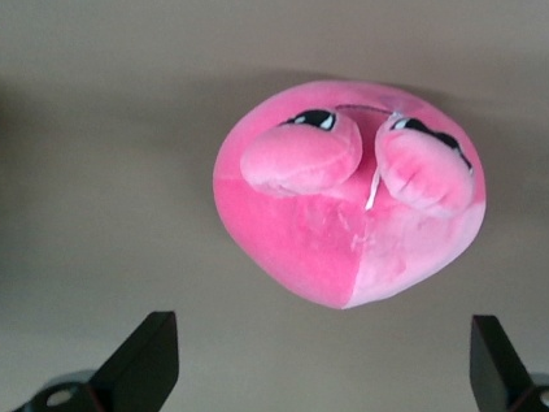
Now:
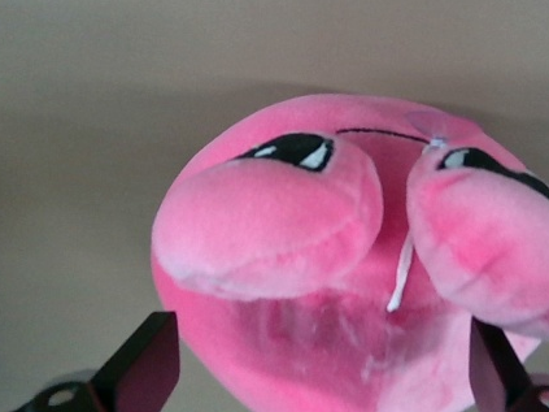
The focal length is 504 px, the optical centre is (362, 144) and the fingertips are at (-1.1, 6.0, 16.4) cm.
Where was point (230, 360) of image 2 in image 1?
[271, 246]
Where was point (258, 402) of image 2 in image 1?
[288, 271]
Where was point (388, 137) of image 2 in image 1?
[367, 110]
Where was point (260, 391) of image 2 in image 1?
[289, 264]
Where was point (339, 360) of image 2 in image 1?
[338, 240]
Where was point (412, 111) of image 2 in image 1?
[383, 93]
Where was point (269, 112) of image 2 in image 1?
[291, 94]
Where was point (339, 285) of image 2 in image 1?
[338, 195]
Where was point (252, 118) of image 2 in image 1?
[279, 98]
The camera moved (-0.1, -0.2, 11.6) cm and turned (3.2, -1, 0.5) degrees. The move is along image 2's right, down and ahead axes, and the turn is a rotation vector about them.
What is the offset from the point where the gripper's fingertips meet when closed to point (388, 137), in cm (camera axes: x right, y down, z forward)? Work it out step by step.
Same point in image 1: (367, 110)
Lens distortion: small
With the camera's turn undone = (367, 110) rotated by (-3.2, 1, -0.5) degrees = (376, 138)
Disparity in x = 376 - 388 = -12 px
Pixels from centre = 376 - 362 = 14 px
Depth = (focal length * move right - pixels from centre * move ahead) / disparity = (504 * (-0.1) - 14 * 11.6) / (-12) = (-50.4 - 162.4) / (-12) = -212.8 / (-12) = 17.7 cm
Right of the camera = (x - centre x) * depth / focal length = (388 - 362) * 17.7 / 504 = 0.9 cm
Down from the camera = (y - centre y) * depth / focal length = (137 - 144) * 17.7 / 504 = -0.2 cm
From the fingertips = (right, down, depth) - fingertips = (0.9, -0.2, 17.7) - (-1.1, 6.0, 16.4) = (2.0, -6.2, 1.3) cm
Between the fingers? no
